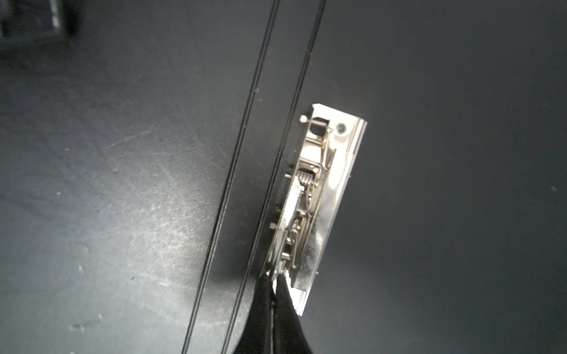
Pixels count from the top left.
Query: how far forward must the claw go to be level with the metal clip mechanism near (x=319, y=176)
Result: about 1.0 inches
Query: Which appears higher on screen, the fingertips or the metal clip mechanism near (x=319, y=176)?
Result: the metal clip mechanism near (x=319, y=176)
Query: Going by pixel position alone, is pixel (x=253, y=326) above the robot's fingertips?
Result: no
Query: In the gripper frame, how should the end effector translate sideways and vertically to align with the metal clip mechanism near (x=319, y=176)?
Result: right 0.9 inches, up 1.7 inches
